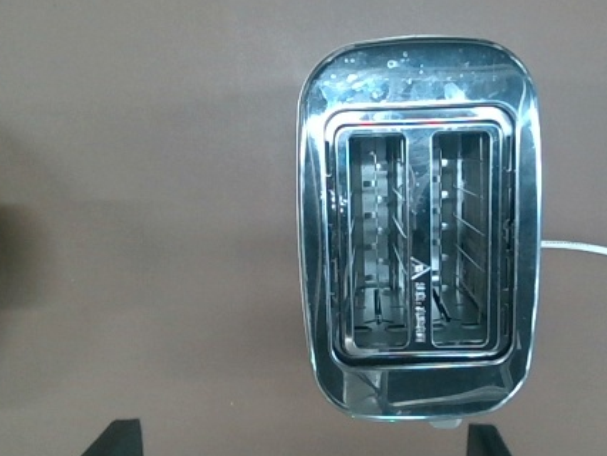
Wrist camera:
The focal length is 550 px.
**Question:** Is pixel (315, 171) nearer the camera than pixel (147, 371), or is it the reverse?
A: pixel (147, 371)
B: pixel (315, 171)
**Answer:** B

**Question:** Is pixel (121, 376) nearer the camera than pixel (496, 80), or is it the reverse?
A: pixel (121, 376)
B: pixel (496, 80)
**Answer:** B

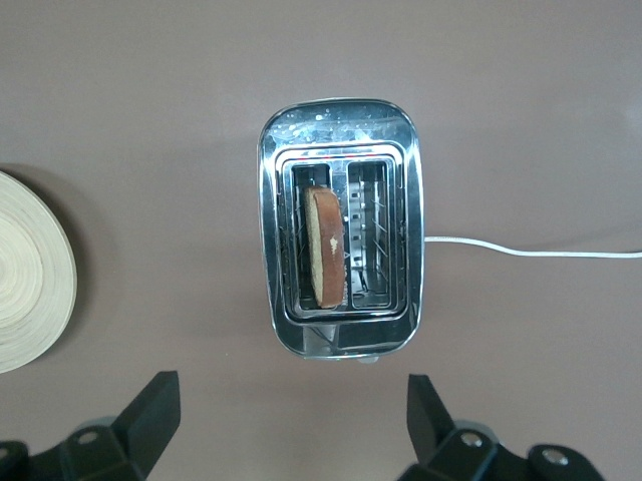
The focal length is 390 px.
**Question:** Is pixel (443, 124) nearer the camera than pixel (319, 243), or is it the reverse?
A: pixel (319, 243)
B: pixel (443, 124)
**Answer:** A

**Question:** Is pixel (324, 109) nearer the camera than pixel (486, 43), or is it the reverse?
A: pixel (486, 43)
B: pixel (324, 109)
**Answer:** B

